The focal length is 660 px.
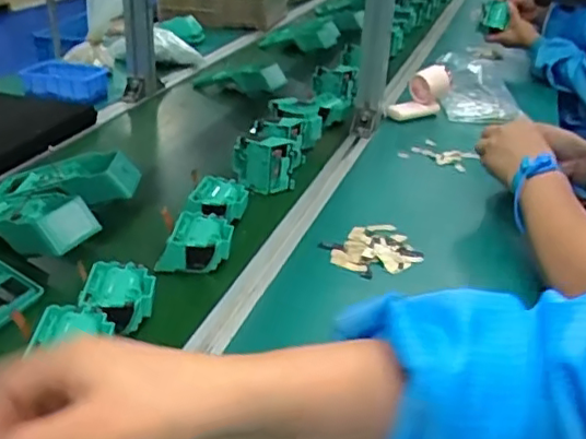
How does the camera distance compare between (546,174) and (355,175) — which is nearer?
(546,174)

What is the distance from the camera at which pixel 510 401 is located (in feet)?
1.121

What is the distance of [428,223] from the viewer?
1061 mm

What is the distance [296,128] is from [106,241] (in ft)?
1.068

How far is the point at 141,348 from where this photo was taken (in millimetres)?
332

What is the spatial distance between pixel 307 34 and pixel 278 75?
30.2 centimetres

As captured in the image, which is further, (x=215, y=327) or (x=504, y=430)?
(x=215, y=327)

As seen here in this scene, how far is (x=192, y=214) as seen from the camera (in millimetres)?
749

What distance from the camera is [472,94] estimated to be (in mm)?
1237

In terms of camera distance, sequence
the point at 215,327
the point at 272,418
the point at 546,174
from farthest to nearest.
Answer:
1. the point at 546,174
2. the point at 215,327
3. the point at 272,418

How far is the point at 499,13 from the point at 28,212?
126.9 cm

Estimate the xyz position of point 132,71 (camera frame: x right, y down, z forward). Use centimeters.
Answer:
(-29.5, -27.3, 119.9)

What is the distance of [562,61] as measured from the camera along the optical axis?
150.4 centimetres

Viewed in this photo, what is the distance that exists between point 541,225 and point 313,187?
1.032 feet

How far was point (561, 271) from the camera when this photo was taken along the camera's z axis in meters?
0.825

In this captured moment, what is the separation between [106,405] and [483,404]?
0.187m

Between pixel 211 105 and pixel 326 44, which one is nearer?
pixel 211 105

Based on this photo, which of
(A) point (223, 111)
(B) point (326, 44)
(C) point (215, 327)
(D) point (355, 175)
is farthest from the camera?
(B) point (326, 44)

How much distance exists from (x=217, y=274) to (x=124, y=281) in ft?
0.402

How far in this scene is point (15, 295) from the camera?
0.669 metres

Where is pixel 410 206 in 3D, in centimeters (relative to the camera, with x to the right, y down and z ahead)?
(18.7, -2.0, 105.2)

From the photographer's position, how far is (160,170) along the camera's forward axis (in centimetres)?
125.3

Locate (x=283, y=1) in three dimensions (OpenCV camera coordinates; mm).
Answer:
(-24, -557, 1676)
